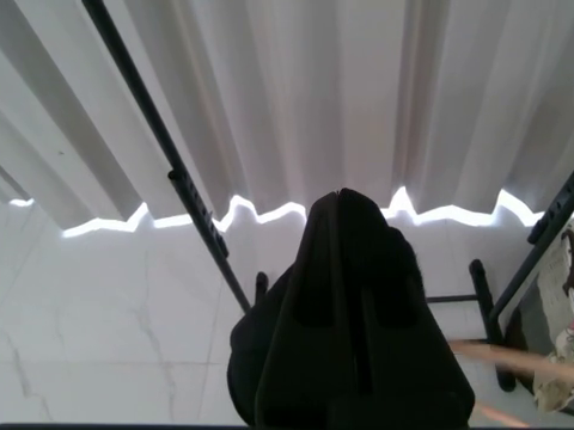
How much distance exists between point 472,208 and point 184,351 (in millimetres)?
1080

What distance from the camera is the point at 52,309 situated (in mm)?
1380

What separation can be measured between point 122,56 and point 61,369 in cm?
113.2

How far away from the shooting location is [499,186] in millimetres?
1220

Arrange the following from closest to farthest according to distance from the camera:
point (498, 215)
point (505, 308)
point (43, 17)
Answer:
1. point (43, 17)
2. point (505, 308)
3. point (498, 215)

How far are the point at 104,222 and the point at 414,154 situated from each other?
1.180 m

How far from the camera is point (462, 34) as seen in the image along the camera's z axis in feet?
2.816

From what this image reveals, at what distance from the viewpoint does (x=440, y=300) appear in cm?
122.4

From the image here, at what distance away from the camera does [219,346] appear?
1232 mm

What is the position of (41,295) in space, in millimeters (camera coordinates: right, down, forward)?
(-874, 288, 1415)

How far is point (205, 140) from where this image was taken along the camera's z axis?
1.192 metres

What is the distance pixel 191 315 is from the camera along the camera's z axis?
1301 mm

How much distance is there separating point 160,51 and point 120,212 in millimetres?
741

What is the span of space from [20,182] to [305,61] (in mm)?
1072

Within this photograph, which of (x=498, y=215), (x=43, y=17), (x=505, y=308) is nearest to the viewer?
(x=43, y=17)

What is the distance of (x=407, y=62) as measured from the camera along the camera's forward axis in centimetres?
93.1

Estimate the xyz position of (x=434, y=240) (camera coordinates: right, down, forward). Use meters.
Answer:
(0.521, 0.091, 1.350)

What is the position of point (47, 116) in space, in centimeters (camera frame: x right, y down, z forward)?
(-66.6, -27.5, 110.7)

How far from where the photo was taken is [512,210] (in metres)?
1.360

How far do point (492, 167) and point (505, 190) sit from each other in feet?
0.712

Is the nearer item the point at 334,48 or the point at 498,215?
the point at 334,48

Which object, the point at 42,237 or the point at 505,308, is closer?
the point at 505,308

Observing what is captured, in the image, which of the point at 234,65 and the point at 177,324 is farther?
the point at 177,324
